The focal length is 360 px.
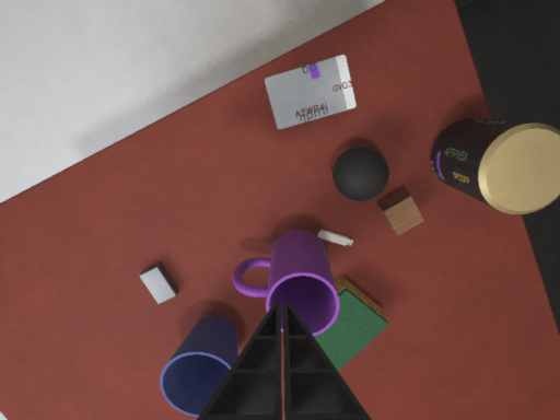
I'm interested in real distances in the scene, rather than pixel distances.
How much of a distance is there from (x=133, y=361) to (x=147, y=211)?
210 millimetres

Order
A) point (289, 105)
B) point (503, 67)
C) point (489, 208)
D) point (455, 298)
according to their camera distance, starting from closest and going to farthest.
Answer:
point (289, 105), point (489, 208), point (455, 298), point (503, 67)

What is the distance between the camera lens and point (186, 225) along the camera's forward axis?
0.419 m

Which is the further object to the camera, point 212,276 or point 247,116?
point 212,276

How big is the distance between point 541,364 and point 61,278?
61.6 centimetres

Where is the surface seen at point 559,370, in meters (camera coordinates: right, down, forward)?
(0.361, 0.207, 0.463)

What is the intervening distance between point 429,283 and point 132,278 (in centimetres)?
36.0

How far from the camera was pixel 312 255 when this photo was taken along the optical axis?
34.9cm

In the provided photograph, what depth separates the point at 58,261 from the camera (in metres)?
0.435

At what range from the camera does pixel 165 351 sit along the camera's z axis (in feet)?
1.535

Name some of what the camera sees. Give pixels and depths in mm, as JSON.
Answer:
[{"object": "cube", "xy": [400, 211], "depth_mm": 376}, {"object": "cup", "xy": [199, 371], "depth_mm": 437}, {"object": "mug", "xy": [300, 290], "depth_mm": 405}, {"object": "ball", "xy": [360, 173], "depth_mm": 341}, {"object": "plug", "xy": [335, 237], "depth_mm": 411}, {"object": "sponge", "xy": [351, 325], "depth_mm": 413}]

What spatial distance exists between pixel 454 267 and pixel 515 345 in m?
0.140

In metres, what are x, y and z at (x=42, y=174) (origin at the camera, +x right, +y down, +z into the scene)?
(-0.732, -0.109, 1.105)

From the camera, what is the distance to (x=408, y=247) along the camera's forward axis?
0.421 metres

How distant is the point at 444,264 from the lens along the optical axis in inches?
16.75

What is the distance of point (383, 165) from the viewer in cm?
34.7

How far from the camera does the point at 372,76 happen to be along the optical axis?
1.211 ft

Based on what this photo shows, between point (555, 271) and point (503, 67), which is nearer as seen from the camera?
point (503, 67)
